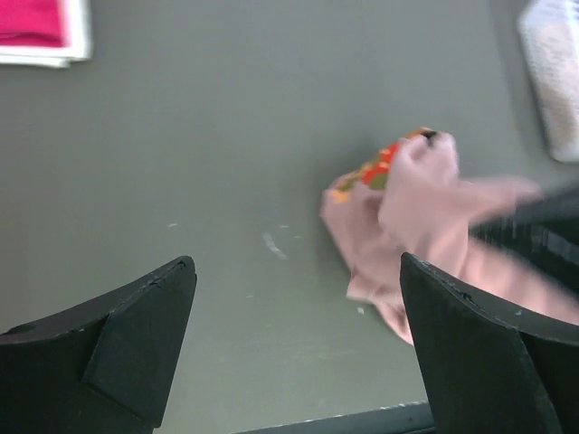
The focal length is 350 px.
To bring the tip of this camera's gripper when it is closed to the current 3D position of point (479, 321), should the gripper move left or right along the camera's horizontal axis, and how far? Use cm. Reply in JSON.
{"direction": "right", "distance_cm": 4.3}

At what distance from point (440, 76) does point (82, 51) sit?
0.50 meters

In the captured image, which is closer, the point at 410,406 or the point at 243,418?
the point at 243,418

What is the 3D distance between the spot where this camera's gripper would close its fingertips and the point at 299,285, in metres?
0.29

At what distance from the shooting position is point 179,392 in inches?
14.56

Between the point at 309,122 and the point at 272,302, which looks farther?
the point at 309,122

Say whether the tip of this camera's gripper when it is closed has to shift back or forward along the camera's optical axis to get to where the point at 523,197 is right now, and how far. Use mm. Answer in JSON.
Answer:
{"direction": "forward", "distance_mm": 43}

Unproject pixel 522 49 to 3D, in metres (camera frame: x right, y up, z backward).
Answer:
(0.412, 0.304, -0.630)

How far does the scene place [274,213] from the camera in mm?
438

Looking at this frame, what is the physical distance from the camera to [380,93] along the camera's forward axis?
1.702ft

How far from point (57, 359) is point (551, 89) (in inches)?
29.03

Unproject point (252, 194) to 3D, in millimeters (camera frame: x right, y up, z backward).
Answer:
(-51, 28, -435)

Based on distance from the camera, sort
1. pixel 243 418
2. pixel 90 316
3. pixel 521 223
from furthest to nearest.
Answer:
1. pixel 243 418
2. pixel 521 223
3. pixel 90 316

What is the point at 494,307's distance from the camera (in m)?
0.09

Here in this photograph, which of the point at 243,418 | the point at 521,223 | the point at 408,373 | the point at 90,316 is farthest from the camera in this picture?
the point at 408,373

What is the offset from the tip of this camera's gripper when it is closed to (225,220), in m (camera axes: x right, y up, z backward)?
(-0.082, 0.016, -0.270)

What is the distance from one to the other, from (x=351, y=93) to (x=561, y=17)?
36.2cm

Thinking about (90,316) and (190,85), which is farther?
(190,85)

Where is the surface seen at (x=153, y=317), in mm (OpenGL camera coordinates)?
(-43, -30, -106)

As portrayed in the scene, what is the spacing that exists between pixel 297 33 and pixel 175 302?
1.555 ft

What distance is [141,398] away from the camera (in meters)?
0.10

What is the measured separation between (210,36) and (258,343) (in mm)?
389

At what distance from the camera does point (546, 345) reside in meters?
0.06

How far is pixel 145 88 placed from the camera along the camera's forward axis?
42.0cm

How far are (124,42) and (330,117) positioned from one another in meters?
0.27

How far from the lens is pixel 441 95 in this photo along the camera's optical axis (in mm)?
553

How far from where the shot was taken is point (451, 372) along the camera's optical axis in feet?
0.32
